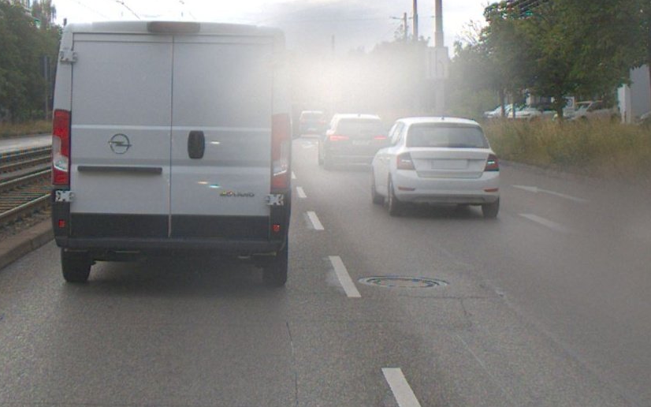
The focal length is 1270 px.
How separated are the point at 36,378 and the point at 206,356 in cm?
122

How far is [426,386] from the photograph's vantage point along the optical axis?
24.6 feet

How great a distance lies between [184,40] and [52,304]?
2.25 m

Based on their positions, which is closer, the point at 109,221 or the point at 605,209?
the point at 109,221

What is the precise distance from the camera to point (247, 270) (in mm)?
10030

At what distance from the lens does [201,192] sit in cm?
989

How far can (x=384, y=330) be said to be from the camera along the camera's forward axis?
9.32 metres

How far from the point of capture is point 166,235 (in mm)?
9845

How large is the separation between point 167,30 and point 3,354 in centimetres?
291

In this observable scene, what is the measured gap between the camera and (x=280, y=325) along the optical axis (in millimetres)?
9404

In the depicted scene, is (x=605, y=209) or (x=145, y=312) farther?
(x=605, y=209)

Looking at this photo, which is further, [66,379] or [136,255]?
[136,255]

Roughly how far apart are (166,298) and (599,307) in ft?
11.7

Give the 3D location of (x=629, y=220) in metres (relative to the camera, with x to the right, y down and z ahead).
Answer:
(4.42, 0.22, 18.85)

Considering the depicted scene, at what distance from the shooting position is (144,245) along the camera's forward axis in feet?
32.3

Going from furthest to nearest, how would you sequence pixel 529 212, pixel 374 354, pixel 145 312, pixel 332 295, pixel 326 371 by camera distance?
pixel 529 212
pixel 332 295
pixel 145 312
pixel 374 354
pixel 326 371

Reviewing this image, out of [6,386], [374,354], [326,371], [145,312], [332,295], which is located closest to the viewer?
[6,386]

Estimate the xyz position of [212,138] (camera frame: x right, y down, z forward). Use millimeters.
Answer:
(-882, -478, 9864)

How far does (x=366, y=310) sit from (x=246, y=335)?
142 cm

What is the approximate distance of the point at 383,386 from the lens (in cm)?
741

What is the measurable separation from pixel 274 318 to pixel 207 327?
26.6 inches

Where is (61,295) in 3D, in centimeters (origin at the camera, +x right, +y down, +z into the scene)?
(-216, 71, 1035)

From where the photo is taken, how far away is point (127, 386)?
23.9 feet
